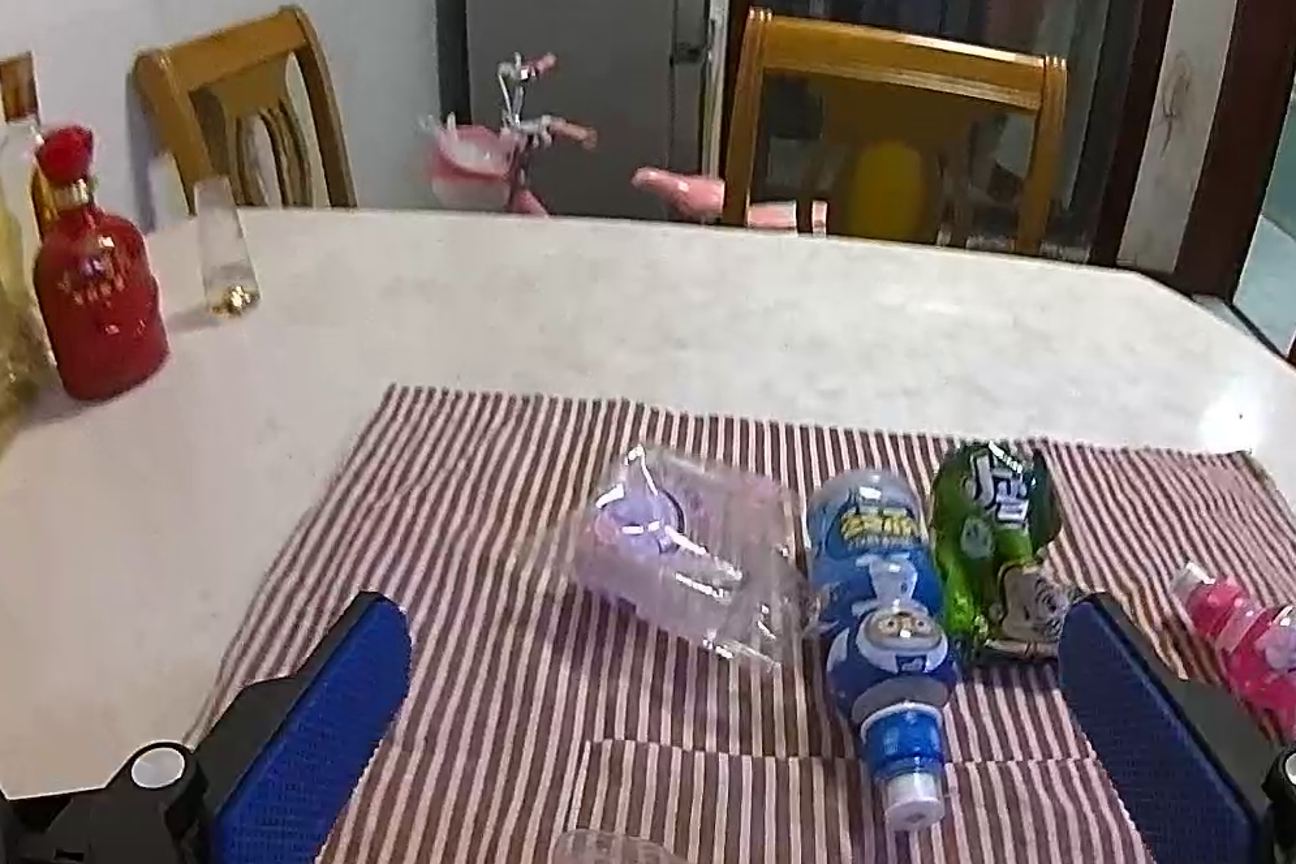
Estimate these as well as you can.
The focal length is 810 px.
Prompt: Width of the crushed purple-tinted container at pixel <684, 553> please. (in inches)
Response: ~4.2 in

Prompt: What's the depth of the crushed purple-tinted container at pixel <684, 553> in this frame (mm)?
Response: ~352 mm

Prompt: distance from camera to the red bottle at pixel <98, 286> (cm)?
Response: ~43.5 cm

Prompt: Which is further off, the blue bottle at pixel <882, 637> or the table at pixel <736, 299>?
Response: the table

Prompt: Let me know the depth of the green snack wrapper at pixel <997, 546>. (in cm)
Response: ~35.5 cm

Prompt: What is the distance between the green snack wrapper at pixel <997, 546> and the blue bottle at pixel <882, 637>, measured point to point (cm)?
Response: ~8.7 cm

